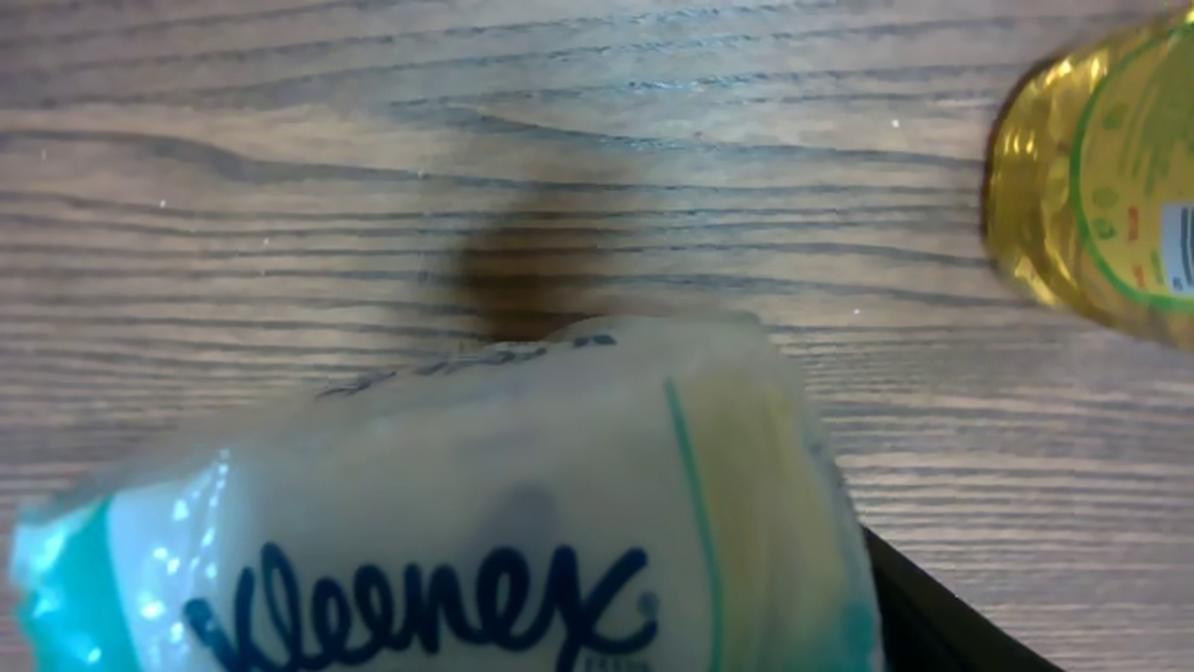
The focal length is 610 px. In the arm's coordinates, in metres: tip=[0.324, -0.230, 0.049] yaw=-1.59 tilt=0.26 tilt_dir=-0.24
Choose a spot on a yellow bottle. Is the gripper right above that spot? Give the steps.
Yellow bottle: at (1092, 142)
Going straight down, the gripper lands at: (581, 426)
Error right in the image ≈ 0.095 m
Error up in the image ≈ 0.067 m
Image right, in the arm's axes = (cos(yaw), sin(yaw)) = (cos(-1.59), sin(-1.59)) = (-0.019, -1.000)
Image up, in the arm's axes = (-sin(yaw), cos(yaw)) = (1.000, -0.019)
Move = error right × image right + error up × image up = 0.095 × (-0.019, -1.000) + 0.067 × (1.000, -0.019) = (0.065, -0.096) m
New position = tip + move = (0.324, -0.230) + (0.065, -0.096) = (0.389, -0.326) m
Distance to move = √(0.065² + (-0.096)²) = 0.116 m
Lined up (within 0.02 m)? 0.116 ≥ 0.02, so no
